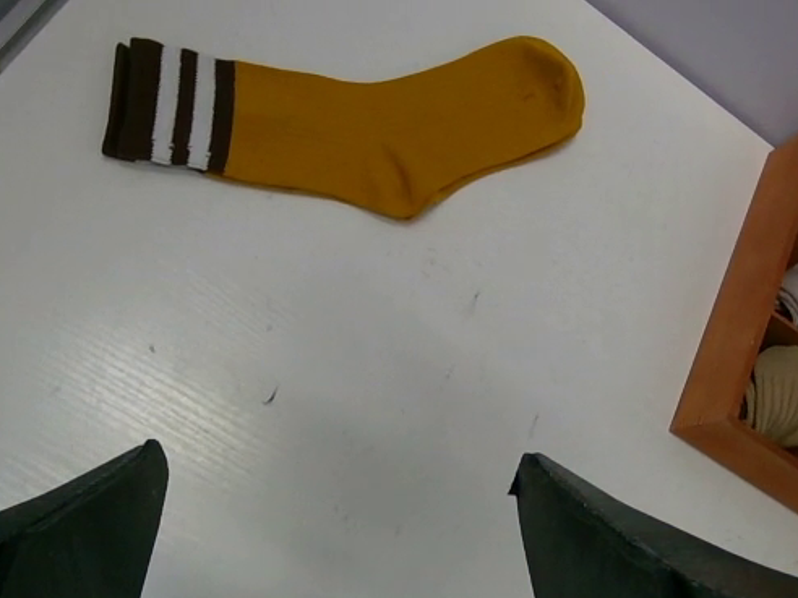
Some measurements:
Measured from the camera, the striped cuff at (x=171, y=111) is 361 millimetres away.
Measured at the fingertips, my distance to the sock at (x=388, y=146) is 302 millimetres.
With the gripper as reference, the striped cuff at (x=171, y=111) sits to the left.
